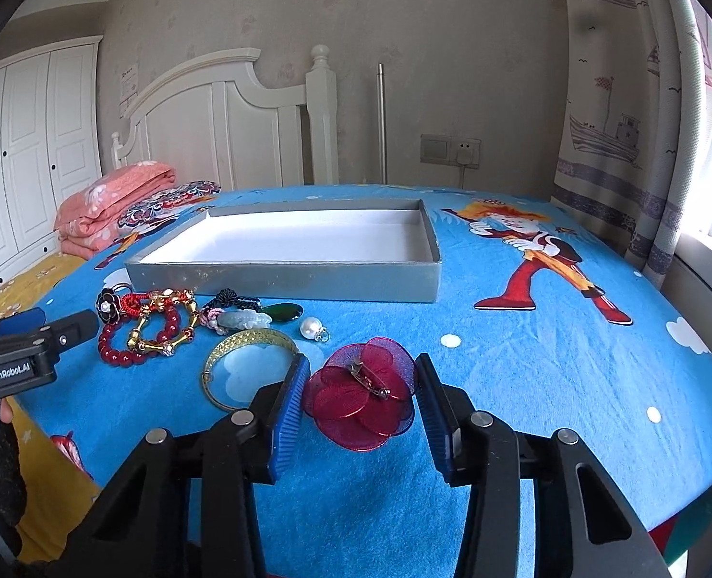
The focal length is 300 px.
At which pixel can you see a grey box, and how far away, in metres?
(282,278), 0.208 metres

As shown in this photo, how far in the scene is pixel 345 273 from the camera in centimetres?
20.0

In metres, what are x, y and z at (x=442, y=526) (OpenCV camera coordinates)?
(0.032, 0.088, 0.080)

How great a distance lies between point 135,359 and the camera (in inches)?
6.05

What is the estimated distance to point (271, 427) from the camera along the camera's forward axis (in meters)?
0.07

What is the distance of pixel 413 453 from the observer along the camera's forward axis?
111mm

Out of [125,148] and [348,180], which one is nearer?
[348,180]

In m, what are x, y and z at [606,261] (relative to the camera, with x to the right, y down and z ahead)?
(0.303, -0.034, 0.264)

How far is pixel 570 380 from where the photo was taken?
0.13m

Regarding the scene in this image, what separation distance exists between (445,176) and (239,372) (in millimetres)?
818

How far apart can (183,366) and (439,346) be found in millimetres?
159

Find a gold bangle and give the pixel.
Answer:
(236,357)

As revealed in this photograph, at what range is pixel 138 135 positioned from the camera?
3.620 ft

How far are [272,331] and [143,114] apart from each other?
1.63 meters

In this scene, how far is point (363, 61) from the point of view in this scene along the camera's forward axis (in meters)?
0.70

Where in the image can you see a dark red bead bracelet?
(119, 352)

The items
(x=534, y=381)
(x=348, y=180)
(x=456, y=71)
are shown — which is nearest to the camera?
(x=534, y=381)

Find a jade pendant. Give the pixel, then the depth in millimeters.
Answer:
[244, 320], 173 millimeters

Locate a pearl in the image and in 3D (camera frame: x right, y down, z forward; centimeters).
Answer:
[311,329], at (-2.7, 2.4, 17.5)

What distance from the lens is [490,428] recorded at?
0.210 ft

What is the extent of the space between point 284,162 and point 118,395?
36.44 inches

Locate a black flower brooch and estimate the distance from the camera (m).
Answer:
(108, 304), 0.177 m

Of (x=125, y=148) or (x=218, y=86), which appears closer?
(x=218, y=86)
